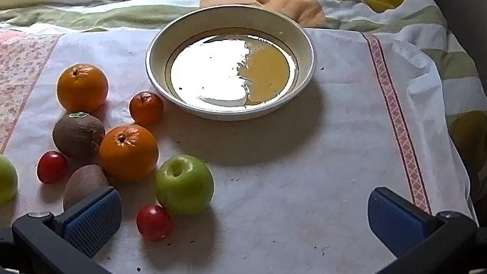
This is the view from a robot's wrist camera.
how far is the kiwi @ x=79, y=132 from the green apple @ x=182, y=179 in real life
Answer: 12.9 centimeters
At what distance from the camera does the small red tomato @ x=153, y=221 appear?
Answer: 31.7 centimeters
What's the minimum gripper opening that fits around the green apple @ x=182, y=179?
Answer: 5.1 centimeters
